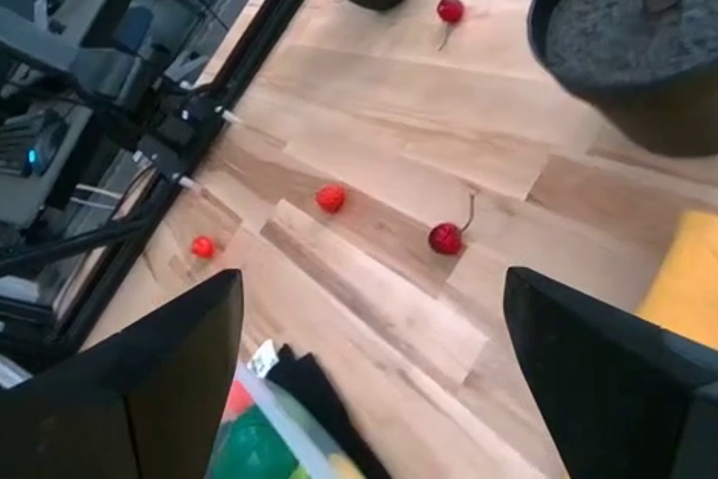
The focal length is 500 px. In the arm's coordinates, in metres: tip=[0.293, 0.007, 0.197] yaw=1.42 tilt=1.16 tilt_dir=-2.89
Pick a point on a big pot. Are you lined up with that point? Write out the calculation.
Big pot: at (689, 111)
Where the gripper would land if it went straight down: (655, 441)
Error right in the image ≈ 0.074 m
Error up in the image ≈ 0.116 m
Image right, in the arm's axes = (cos(yaw), sin(yaw)) = (cos(1.42), sin(1.42)) = (0.150, 0.989)
Image up, in the arm's axes = (-sin(yaw), cos(yaw)) = (-0.989, 0.150)
Move = error right * image right + error up * image up = 0.074 * (0.150, 0.989) + 0.116 * (-0.989, 0.150) = (-0.104, 0.091) m
New position = tip + move = (0.293, 0.007) + (-0.104, 0.091) = (0.189, 0.098) m
Length of the move = sqrt((-0.104)^2 + 0.091^2) = 0.138 m
Lined up (within 0.02 m)? 0.138 >= 0.02, so no
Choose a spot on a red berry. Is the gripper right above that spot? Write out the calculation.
Red berry: at (332, 192)
Where the gripper would land if it went straight down: (655, 441)
Error right in the image ≈ -0.177 m
Error up in the image ≈ 0.223 m
Image right, in the arm's axes = (cos(yaw), sin(yaw)) = (cos(1.42), sin(1.42)) = (0.150, 0.989)
Image up, in the arm's axes = (-sin(yaw), cos(yaw)) = (-0.989, 0.150)
Move = error right * image right + error up * image up = -0.177 * (0.150, 0.989) + 0.223 * (-0.989, 0.150) = (-0.247, -0.142) m
New position = tip + move = (0.293, 0.007) + (-0.247, -0.142) = (0.046, -0.135) m
Length of the move = sqrt((-0.247)^2 + (-0.142)^2) = 0.285 m
Lined up (within 0.02 m)? 0.285 >= 0.02, so no
